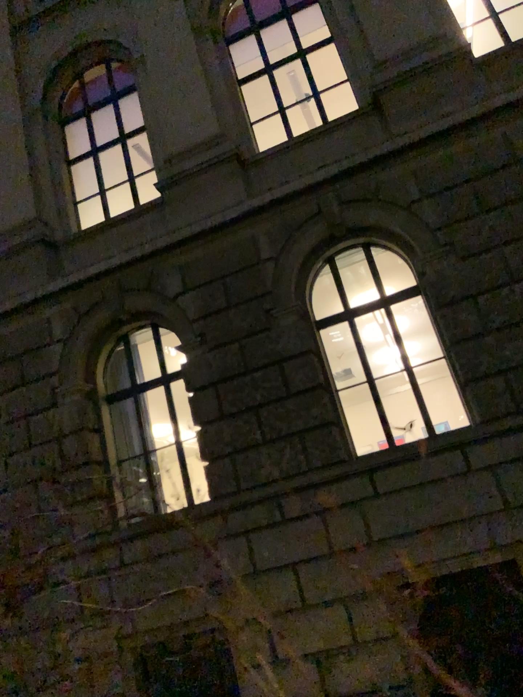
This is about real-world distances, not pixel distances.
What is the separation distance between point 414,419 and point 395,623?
1.91ft

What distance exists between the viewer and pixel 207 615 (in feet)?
4.72

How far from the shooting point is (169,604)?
1479mm

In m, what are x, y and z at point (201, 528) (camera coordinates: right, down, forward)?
(-0.13, 0.43, 1.33)

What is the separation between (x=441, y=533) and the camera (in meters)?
0.90

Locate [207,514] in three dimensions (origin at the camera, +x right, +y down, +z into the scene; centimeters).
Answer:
(-12, 40, 133)

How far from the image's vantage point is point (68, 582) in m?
1.40

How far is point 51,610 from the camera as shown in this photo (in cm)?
139

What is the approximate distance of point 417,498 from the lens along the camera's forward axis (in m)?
1.16

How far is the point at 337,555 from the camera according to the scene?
116 centimetres

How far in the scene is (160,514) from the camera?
4.44 feet

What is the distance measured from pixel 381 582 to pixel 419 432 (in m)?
0.57

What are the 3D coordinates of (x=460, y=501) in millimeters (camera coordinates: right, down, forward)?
(436, 348, 1270)

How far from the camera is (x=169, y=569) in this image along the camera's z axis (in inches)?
56.5
